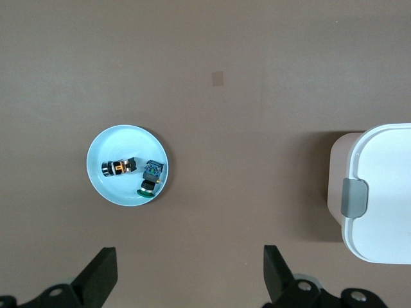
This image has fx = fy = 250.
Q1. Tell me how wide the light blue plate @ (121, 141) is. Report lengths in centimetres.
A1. 18.6 cm.

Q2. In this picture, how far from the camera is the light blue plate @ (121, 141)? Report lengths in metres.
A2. 0.557 m.

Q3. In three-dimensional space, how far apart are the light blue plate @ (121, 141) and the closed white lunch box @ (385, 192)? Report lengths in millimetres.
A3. 515 mm.

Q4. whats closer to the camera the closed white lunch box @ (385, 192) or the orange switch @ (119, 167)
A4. The closed white lunch box.

